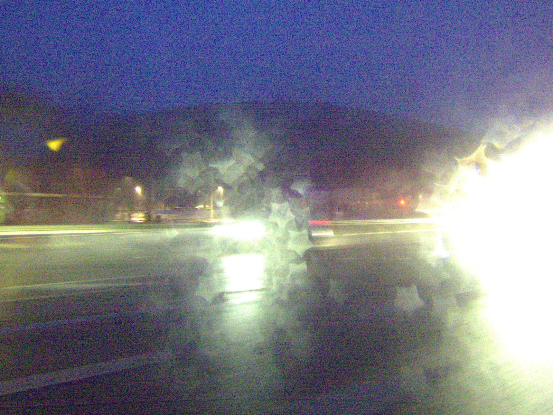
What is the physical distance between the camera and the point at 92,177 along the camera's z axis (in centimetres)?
4705

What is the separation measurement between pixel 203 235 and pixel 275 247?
179 inches

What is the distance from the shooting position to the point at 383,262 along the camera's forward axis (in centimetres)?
955

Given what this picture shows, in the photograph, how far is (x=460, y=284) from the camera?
23.0 feet

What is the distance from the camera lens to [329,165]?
1615 inches

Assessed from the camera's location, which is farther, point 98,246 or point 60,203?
point 60,203

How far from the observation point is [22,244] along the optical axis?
456 inches

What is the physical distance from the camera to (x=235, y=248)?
39.8ft

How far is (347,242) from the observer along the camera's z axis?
1404 cm

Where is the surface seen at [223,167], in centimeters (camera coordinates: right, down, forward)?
(-1163, -840, 7519)

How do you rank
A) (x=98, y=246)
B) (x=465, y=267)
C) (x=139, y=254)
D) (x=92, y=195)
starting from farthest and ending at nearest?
(x=92, y=195), (x=98, y=246), (x=139, y=254), (x=465, y=267)

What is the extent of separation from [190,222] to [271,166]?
32687mm

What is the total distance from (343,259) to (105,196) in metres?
48.0

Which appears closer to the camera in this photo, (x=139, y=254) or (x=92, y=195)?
(x=139, y=254)

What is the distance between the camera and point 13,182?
3765cm

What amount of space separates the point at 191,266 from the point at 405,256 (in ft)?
21.4

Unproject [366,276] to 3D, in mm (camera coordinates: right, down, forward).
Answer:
(1973, 1459, 7466)

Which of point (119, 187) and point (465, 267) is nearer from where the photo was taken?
point (465, 267)

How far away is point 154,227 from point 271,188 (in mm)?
33607

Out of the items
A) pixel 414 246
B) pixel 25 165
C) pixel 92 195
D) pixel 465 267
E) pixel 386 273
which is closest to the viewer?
pixel 386 273

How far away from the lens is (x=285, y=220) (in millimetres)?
12743

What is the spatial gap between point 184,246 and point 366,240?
780 centimetres

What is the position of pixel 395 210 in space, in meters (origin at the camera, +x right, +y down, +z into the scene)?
(10.82, 0.23, 30.98)
